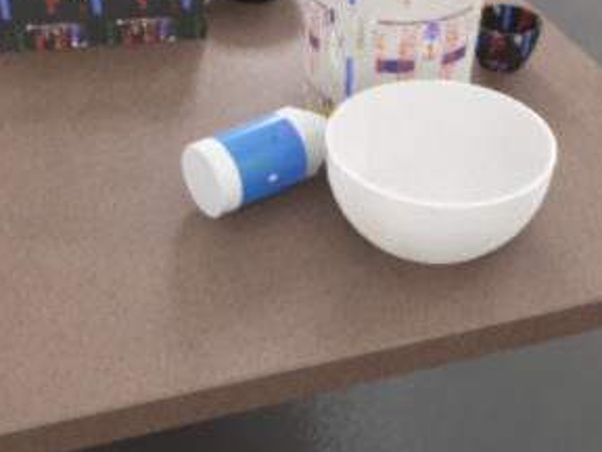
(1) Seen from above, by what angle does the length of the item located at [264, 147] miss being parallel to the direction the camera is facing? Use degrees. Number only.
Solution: 52
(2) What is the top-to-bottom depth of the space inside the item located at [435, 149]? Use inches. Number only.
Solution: 2.3
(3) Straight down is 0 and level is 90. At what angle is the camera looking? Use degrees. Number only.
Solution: 51
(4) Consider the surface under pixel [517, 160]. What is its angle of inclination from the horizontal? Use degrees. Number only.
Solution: 71
